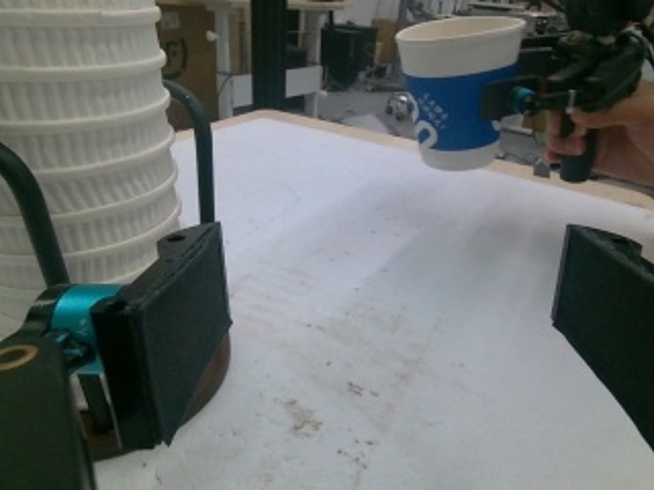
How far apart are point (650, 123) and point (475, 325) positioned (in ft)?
0.64

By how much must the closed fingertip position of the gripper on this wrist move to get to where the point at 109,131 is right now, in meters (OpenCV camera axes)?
(-0.084, -0.043, 0.031)

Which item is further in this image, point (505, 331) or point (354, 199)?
point (354, 199)

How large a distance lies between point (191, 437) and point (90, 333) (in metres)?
0.13

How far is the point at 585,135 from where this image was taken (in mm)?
329

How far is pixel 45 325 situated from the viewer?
0.08 meters

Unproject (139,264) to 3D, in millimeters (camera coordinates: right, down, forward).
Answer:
(-70, 7, 172)

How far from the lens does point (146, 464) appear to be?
0.18 metres

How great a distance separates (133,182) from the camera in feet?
0.52

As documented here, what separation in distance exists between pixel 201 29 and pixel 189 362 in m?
2.59

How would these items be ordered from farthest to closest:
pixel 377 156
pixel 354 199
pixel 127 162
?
pixel 377 156 → pixel 354 199 → pixel 127 162

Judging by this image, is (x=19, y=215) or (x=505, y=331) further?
(x=505, y=331)

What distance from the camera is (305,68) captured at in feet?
8.36

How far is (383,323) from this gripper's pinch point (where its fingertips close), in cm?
15.5

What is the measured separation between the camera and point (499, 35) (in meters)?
0.26

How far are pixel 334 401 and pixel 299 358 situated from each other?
1.30 inches

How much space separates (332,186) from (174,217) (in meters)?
0.27

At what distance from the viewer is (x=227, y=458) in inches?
7.21

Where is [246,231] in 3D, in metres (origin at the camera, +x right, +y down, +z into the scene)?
(-0.062, -0.010, 0.349)

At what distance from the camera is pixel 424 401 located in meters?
0.21

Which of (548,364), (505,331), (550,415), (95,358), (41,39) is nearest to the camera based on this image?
(95,358)

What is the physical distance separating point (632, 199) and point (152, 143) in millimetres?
503

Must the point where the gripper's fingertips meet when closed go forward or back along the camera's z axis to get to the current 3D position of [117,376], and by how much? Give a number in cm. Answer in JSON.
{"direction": "back", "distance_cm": 4.3}

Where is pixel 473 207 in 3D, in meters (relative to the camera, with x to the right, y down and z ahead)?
(0.140, -0.036, 0.416)

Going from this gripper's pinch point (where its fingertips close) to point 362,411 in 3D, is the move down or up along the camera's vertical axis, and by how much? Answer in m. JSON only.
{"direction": "down", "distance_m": 0.070}

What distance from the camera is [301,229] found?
14.05 inches

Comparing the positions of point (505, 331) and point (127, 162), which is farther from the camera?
point (505, 331)
